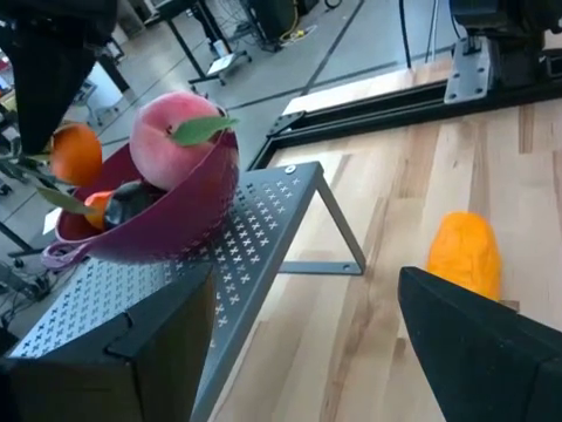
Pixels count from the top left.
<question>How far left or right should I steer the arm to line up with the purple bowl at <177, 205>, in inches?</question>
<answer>left 2.7</answer>
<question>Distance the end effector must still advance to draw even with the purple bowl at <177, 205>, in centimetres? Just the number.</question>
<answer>12.0</answer>
